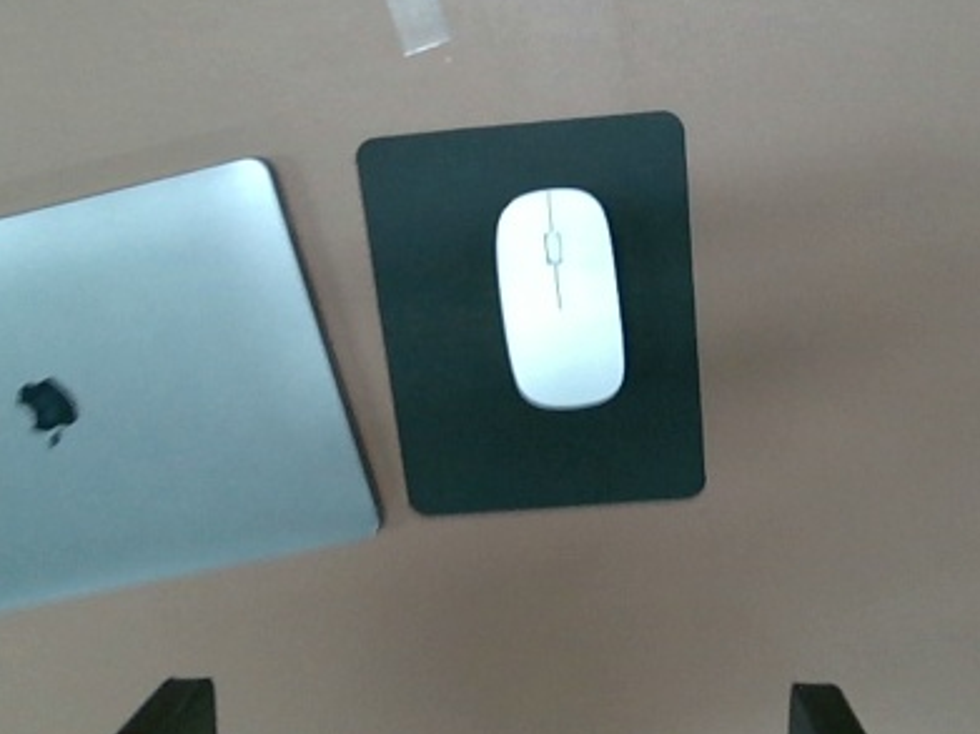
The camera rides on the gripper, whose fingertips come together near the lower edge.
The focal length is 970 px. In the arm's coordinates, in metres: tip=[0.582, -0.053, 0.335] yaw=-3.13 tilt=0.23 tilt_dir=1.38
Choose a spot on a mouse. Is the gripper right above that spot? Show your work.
Mouse: pixel (555, 246)
Going straight down, the gripper lands at: (576, 257)
Offset right in the picture ≈ -0.010 m
Offset up in the picture ≈ 0.007 m
Picture right, in the arm's axes = (cos(yaw), sin(yaw)) = (cos(-3.13), sin(-3.13)) = (-1.000, -0.012)
Picture up, in the arm's axes = (-sin(yaw), cos(yaw)) = (0.012, -1.000)
Move = offset right × picture right + offset up × picture up = -0.010 × (-1.000, -0.012) + 0.007 × (0.012, -1.000) = (0.010, -0.007) m
Goal = tip + move = (0.582, -0.053) + (0.010, -0.007) = (0.592, -0.060) m
Distance to move = √(0.010² + (-0.007)²) = 0.012 m
Lined up (within 0.02 m)? 0.012 < 0.02, so yes
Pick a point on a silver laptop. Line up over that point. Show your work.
Silver laptop: pixel (76, 397)
Going straight down, the gripper lands at: (576, 257)
Offset right in the picture ≈ -0.268 m
Offset up in the picture ≈ -0.073 m
Picture right, in the arm's axes = (cos(yaw), sin(yaw)) = (cos(-3.13), sin(-3.13)) = (-1.000, -0.012)
Picture up, in the arm's axes = (-sin(yaw), cos(yaw)) = (0.012, -1.000)
Move = offset right × picture right + offset up × picture up = -0.268 × (-1.000, -0.012) + (-0.073) × (0.012, -1.000) = (0.267, 0.076) m
Goal = tip + move = (0.582, -0.053) + (0.267, 0.076) = (0.849, 0.023) m
Distance to move = √(0.267² + 0.076²) = 0.278 m
Lined up already (within 0.02 m)? 0.278 ≥ 0.02, so no
